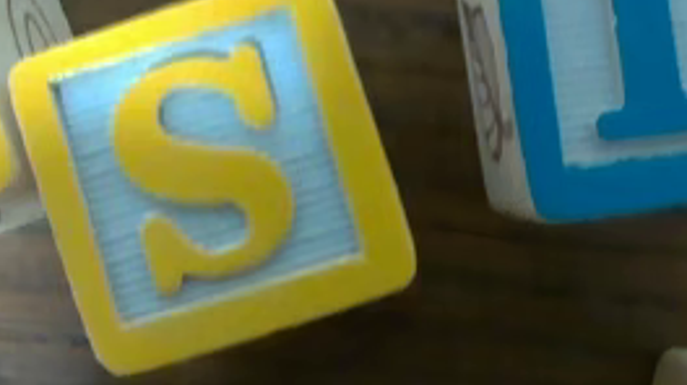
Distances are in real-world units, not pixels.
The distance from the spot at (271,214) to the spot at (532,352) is 1.8 in.
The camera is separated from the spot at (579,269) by 4.1 in.
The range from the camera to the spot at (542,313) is 4.1 in.
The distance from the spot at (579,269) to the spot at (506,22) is 1.6 in.
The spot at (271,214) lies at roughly 2.9 in from the camera.
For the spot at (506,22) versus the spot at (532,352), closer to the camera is the spot at (506,22).
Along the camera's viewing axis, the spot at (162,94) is 2.9 in out.
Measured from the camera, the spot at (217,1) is 2.9 in away.
